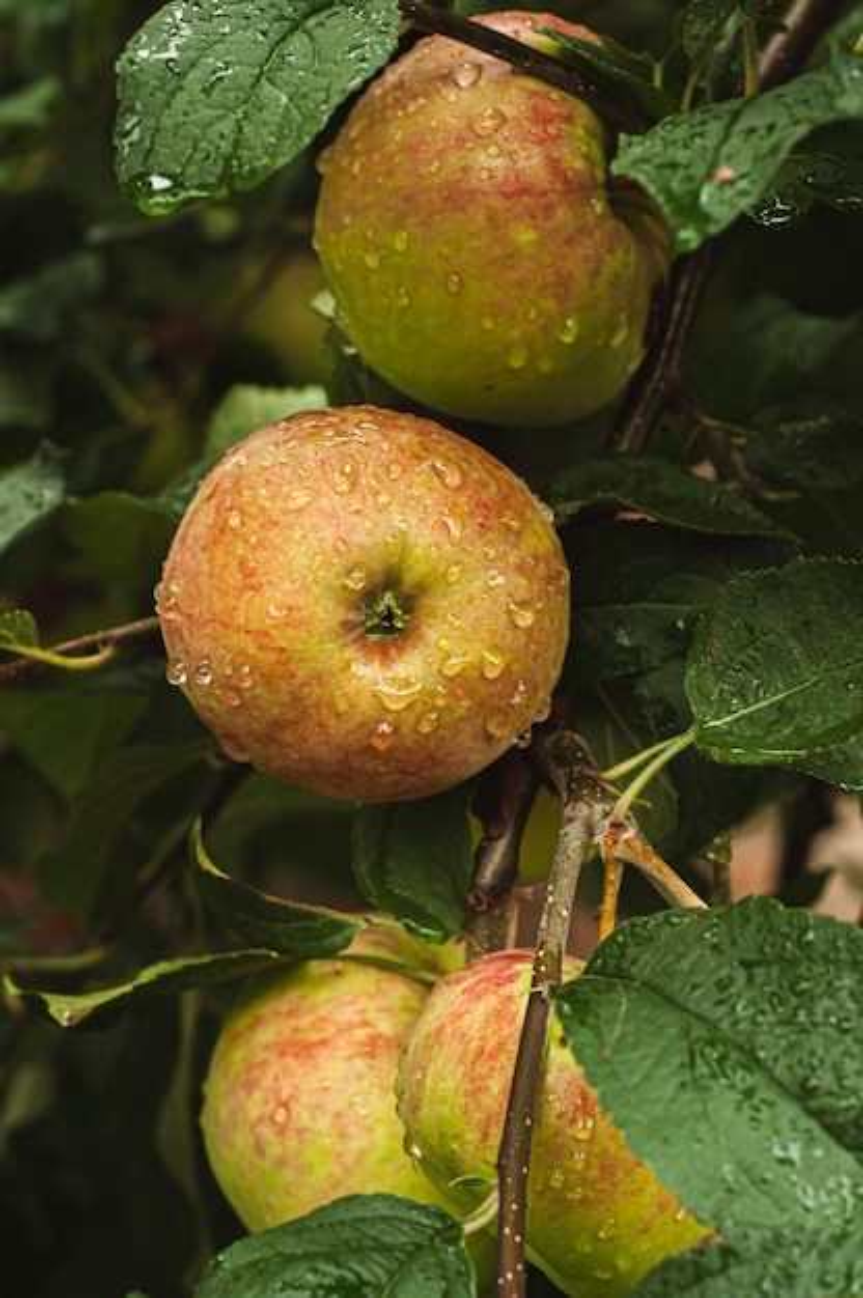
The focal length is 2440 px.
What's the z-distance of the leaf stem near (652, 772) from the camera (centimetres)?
Roughly 42.5 centimetres
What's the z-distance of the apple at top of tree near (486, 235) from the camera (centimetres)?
Roughly 43.2 centimetres
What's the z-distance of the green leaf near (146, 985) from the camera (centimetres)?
Roughly 45.2 centimetres
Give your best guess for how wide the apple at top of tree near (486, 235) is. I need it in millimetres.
Roughly 72 millimetres
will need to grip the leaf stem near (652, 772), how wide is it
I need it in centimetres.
Roughly 0.2 centimetres
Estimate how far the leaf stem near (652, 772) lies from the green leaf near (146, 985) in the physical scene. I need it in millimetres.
Roughly 104 millimetres
